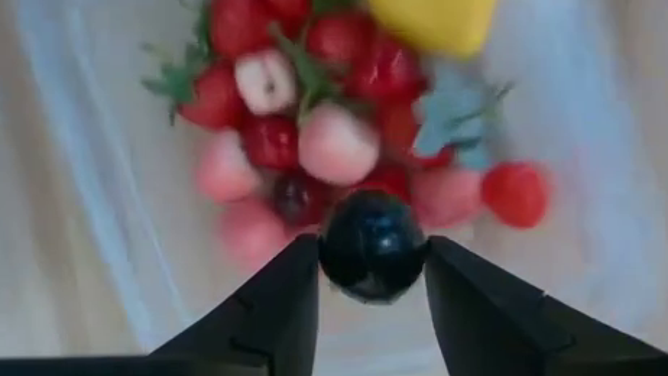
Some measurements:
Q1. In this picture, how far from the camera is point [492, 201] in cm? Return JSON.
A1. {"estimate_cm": 17.4}

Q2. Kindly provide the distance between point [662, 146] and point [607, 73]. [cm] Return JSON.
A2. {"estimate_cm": 3.4}

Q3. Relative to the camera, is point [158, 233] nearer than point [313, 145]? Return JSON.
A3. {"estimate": false}

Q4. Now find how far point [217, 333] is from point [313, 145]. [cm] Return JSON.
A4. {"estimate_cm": 12.4}

